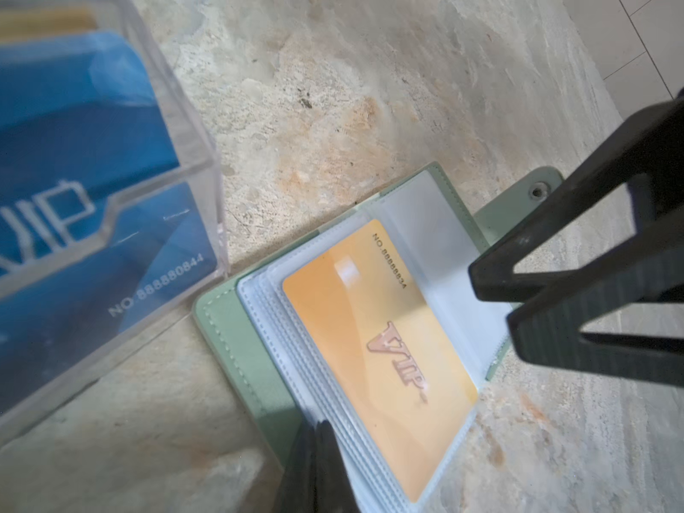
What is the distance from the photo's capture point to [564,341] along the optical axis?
8.3cm

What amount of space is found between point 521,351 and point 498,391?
0.295ft

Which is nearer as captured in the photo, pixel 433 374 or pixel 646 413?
pixel 433 374

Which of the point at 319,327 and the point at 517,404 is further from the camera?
the point at 517,404

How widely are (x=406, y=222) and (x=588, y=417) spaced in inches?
7.26

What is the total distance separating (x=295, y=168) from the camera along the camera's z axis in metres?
0.131

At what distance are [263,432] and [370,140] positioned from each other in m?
0.143

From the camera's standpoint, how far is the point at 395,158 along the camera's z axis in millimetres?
173

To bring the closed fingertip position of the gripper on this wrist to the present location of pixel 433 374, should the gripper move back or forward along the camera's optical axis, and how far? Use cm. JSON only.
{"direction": "forward", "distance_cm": 2.8}

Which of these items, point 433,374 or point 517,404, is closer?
point 433,374

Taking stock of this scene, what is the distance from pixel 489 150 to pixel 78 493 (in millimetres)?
283

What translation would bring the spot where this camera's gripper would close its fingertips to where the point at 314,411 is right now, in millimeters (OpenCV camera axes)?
(1, -9, 0)

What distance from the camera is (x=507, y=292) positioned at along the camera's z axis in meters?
0.118

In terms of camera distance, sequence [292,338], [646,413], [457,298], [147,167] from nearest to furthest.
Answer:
1. [147,167]
2. [292,338]
3. [457,298]
4. [646,413]

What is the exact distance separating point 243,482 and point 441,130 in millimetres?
217

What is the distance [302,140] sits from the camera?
139 mm

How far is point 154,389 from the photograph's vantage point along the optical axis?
78 millimetres

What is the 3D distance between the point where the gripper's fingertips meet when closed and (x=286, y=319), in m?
0.037

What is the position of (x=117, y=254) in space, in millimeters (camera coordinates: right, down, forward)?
(-55, 0, 65)

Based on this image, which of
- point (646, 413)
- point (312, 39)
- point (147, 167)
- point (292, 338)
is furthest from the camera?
point (646, 413)

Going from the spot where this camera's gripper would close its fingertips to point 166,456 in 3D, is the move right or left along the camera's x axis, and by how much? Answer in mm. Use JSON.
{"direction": "left", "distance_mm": 40}

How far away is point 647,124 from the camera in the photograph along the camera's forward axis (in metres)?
0.104

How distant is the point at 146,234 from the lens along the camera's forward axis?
69 millimetres

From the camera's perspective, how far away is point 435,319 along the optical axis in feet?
0.422

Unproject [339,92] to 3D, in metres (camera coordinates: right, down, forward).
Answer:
(-0.003, -0.084, 0.164)

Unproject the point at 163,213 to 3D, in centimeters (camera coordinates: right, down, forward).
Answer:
(-4.6, -1.0, 7.0)

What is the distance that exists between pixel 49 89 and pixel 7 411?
67 millimetres
